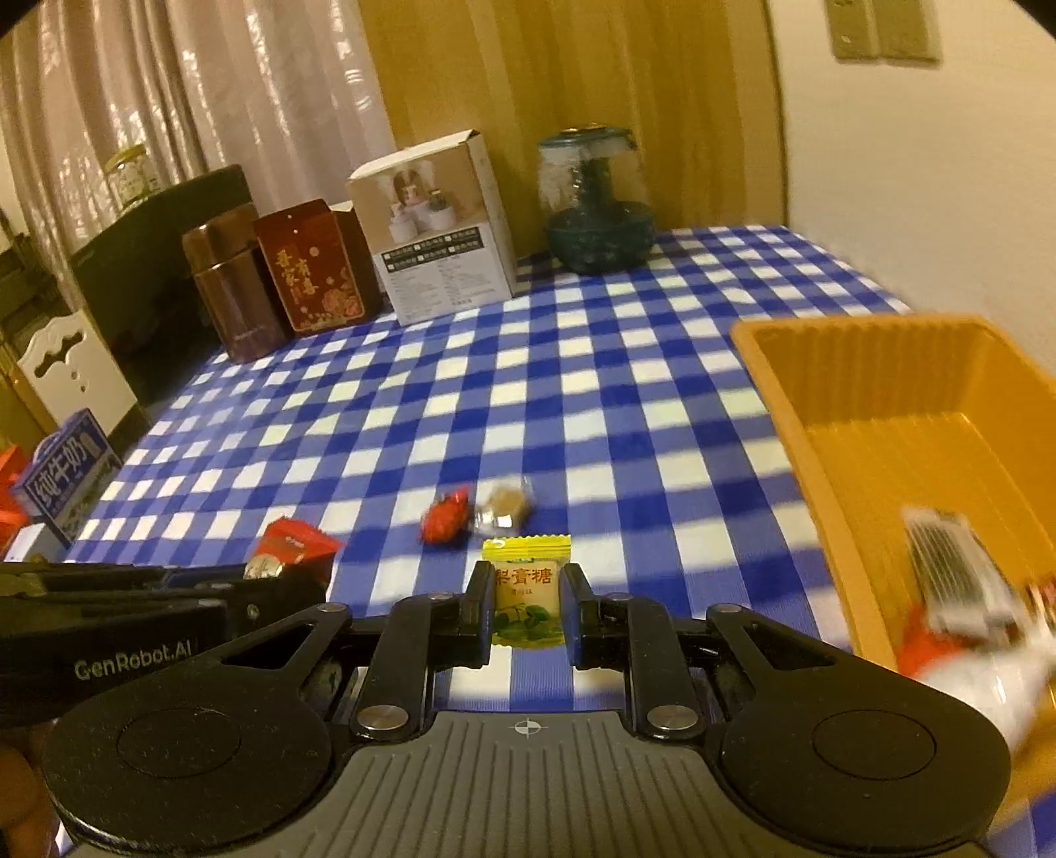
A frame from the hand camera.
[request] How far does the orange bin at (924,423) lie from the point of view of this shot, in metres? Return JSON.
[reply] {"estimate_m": 0.247}
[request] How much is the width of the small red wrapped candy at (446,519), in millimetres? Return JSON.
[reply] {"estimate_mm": 30}
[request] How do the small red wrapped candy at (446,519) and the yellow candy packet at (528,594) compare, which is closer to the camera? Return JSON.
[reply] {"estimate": "yellow candy packet"}
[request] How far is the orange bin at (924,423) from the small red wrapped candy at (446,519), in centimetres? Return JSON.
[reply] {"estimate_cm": 31.1}
